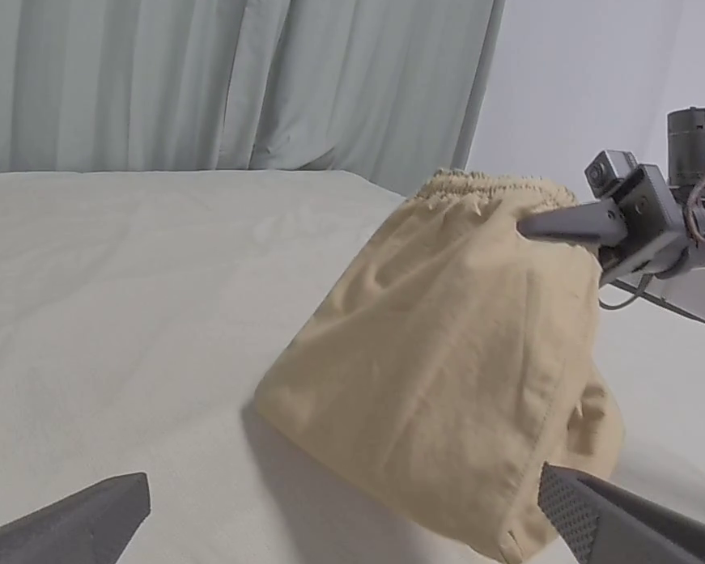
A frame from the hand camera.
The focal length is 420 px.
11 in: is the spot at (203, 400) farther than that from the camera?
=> Yes.
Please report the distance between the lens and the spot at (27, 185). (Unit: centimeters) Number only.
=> 79.0
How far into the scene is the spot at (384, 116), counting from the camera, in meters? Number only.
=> 1.725
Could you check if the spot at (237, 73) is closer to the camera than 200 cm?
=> Yes.
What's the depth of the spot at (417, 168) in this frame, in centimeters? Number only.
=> 200.4
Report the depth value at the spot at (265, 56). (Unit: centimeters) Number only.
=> 120.6
